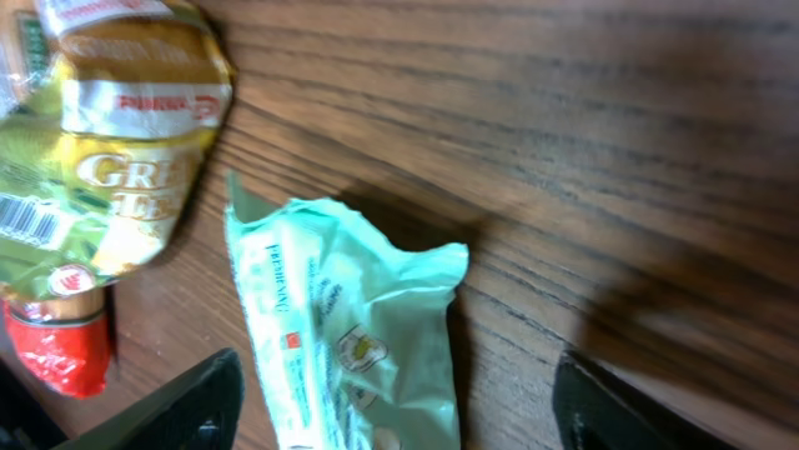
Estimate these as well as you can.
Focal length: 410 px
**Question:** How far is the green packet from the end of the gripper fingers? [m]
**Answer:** 0.021 m.

